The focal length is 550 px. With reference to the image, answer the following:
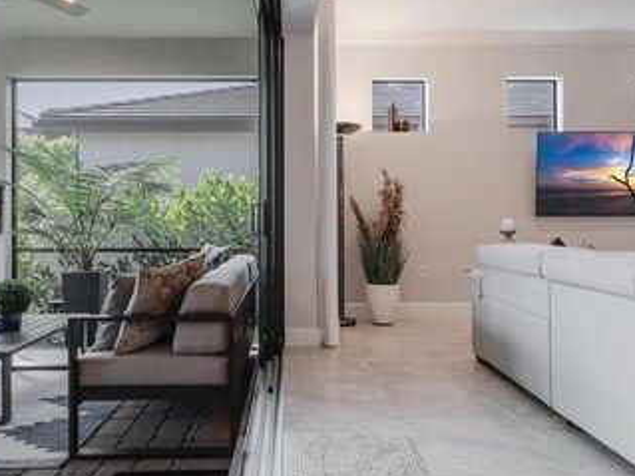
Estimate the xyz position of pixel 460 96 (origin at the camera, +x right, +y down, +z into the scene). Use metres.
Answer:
(1.41, -1.42, 5.43)

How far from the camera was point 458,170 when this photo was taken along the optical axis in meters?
5.46

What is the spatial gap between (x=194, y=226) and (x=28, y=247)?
159cm

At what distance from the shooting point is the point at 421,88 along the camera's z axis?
552cm

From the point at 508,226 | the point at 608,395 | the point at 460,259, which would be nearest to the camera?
the point at 608,395

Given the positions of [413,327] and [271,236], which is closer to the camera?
[271,236]

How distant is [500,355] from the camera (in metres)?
3.07

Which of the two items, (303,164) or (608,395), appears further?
(303,164)

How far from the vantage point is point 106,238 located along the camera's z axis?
16.7ft

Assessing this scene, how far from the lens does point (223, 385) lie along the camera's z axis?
7.64ft

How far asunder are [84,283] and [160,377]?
2762 mm

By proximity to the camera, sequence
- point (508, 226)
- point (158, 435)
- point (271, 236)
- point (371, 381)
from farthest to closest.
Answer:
point (508, 226) > point (271, 236) > point (371, 381) > point (158, 435)

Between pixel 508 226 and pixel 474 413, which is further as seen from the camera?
pixel 508 226

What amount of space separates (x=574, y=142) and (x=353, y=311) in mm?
2722

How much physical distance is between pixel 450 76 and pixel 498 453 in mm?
4143

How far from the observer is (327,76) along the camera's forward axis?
13.3 ft

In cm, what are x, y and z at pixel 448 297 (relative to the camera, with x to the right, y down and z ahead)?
(127, 57, 544)

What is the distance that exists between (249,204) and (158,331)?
2992mm

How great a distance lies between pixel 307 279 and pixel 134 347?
1760 millimetres

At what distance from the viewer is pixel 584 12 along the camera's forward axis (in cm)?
492

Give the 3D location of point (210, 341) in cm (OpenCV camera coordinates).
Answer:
(-46, 44, 233)

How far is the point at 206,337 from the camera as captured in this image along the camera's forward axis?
233 cm

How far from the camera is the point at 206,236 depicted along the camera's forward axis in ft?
17.5
